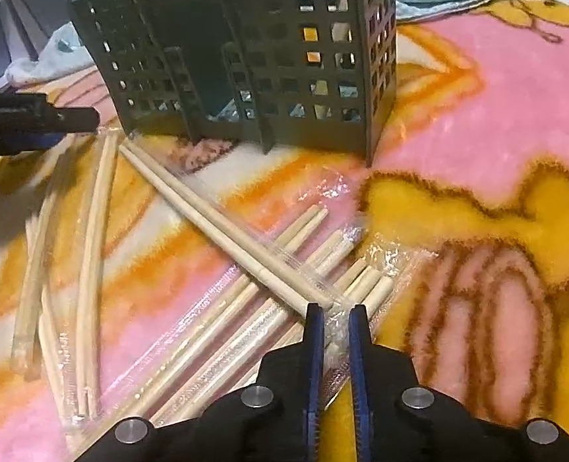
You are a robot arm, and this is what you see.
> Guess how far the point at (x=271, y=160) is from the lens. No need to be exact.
8 in
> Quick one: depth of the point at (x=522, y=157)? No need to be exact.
7 in
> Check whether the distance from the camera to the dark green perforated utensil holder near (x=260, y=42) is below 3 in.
Nope
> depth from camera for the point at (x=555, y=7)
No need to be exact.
11 in
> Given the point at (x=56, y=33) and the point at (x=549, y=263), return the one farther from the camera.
The point at (x=56, y=33)
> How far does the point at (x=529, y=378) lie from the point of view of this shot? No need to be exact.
4 in
